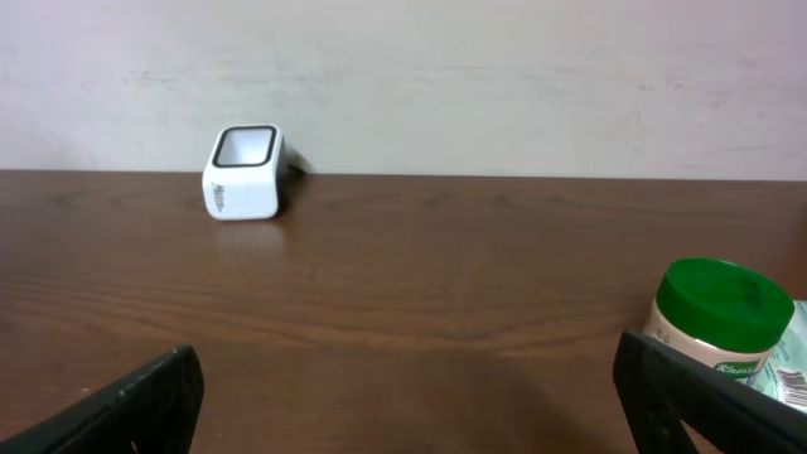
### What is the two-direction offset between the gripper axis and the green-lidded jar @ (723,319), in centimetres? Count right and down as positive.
[18, 7]

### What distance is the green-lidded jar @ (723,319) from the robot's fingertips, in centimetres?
23

